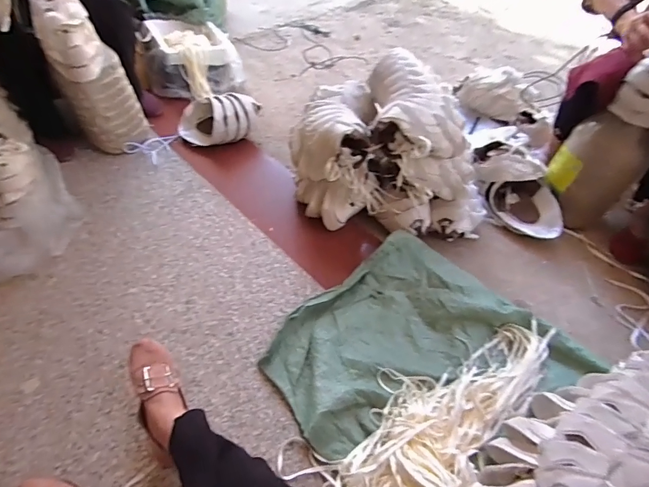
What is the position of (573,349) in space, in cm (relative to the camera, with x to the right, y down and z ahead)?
(54.1, 23.1, 90.4)

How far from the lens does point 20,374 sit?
870 millimetres

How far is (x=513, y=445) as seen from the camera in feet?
2.46

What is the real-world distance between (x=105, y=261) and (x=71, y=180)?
32.4 centimetres

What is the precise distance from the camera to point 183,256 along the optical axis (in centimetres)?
107.7

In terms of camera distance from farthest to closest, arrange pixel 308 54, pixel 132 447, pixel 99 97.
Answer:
1. pixel 308 54
2. pixel 99 97
3. pixel 132 447

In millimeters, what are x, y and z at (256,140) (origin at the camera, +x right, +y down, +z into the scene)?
(-244, -363, 1430)

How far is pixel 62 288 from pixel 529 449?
1094 millimetres

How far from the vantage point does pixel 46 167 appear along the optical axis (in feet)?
3.90

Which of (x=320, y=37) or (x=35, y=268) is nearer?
(x=35, y=268)

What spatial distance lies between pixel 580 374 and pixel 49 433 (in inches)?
44.02

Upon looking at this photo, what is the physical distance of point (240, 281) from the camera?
40.53 inches

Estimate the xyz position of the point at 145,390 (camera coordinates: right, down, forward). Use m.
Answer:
(-0.338, 0.278, 0.755)

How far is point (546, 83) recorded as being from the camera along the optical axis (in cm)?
182.3

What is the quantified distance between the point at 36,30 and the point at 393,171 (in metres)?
1.02

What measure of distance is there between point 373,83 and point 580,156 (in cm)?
62.0

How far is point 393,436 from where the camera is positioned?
0.76m

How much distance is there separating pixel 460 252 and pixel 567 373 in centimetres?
41.2

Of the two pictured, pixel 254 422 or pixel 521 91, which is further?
pixel 521 91

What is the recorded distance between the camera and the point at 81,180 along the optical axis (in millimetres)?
1207

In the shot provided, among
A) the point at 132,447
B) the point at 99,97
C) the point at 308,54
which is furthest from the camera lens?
the point at 308,54

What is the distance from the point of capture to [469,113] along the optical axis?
1758mm

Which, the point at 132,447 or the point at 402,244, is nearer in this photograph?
the point at 132,447
